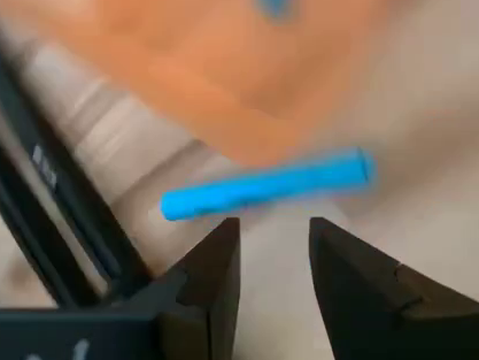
> Is the gripper lined up with the blue marker to within 1.6 inches? True or false?
True.
> What forward advance puts the fingertips level with the blue marker?
3.6 inches.
